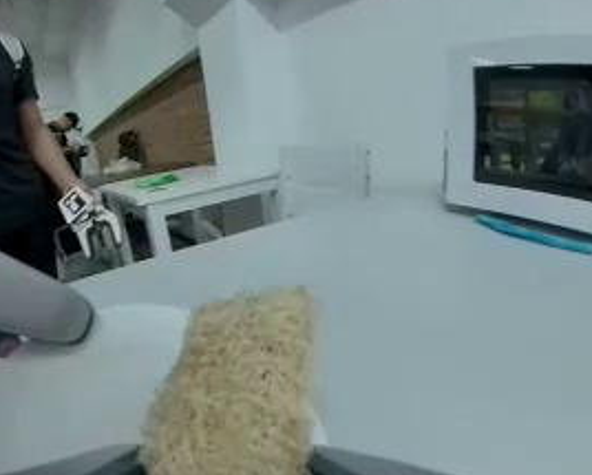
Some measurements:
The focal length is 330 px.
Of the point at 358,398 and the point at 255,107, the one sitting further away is the point at 255,107.
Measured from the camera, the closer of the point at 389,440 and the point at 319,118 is the point at 389,440.
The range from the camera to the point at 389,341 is 23.6 cm.
